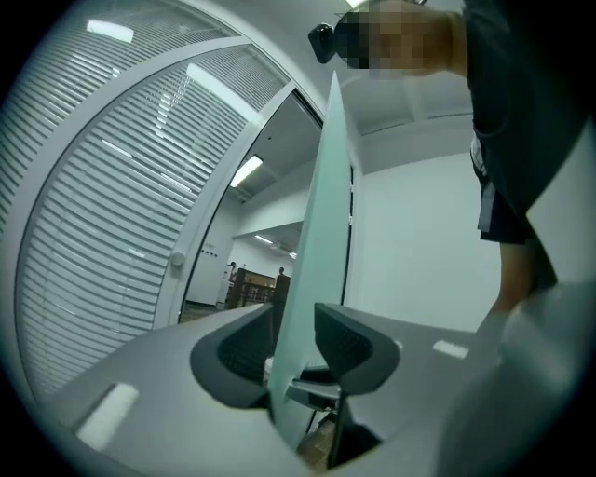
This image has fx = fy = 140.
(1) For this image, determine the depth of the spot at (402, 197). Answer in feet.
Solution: 3.0 feet.
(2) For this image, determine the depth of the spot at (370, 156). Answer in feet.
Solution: 4.4 feet.
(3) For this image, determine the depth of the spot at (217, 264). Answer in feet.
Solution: 9.6 feet.
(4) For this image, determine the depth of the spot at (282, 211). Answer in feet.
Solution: 7.0 feet.
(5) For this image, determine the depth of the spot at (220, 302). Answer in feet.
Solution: 9.4 feet.
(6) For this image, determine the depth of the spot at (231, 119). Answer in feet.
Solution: 1.1 feet.
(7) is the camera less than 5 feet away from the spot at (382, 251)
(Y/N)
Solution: Y.
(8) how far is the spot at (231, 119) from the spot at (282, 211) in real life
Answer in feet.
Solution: 5.9 feet.
